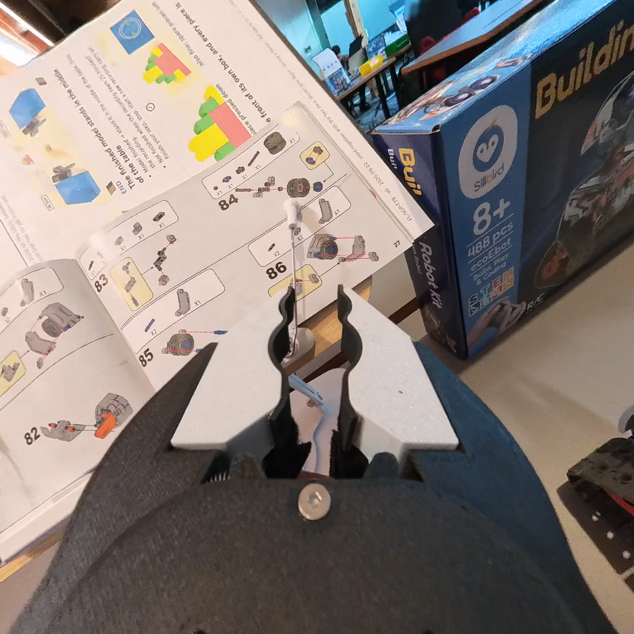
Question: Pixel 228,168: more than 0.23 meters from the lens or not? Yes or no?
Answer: No

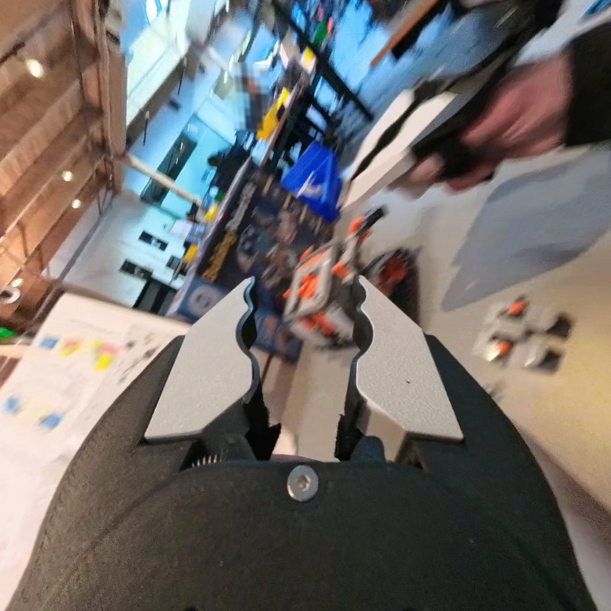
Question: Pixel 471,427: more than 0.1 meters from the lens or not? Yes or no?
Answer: No

